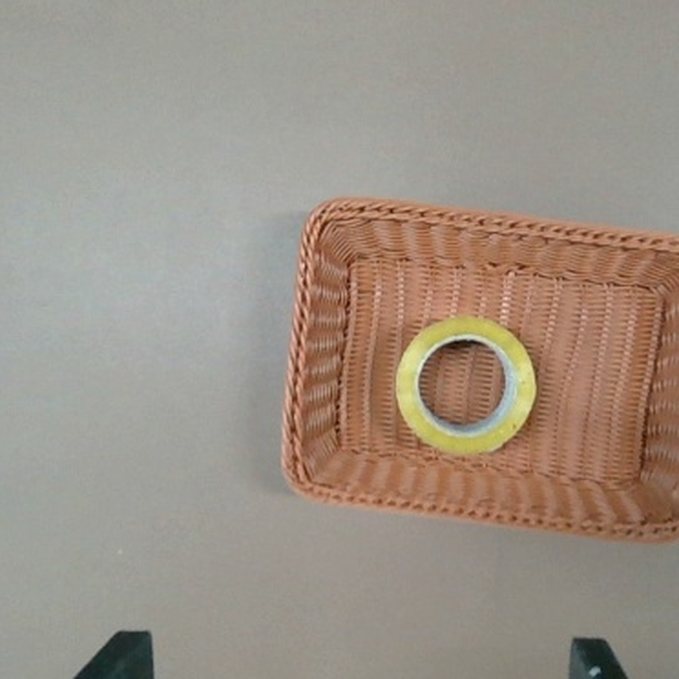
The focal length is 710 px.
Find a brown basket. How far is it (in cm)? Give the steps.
Location: (617, 314)
Opposite edges: (486, 520), (524, 217)
Size in pixels = √((524 − 486)² + (520 − 217)²) = 305 px
True size ≈ 24.5 cm
Depth = focal length × true size / size in pixels = 710 × 24.5 / 305 = 57.0 cm
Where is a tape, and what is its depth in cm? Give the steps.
Location: (484, 437)
Opposite edges: (396, 385), (535, 385)
Size in pixels = 535 − 396 = 139 px
True size ≈ 11.5 cm
Depth = focal length × true size / size in pixels = 710 × 11.5 / 139 = 58.7 cm
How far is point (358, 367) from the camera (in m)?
0.626
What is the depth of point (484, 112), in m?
0.602
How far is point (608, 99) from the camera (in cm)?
59.8
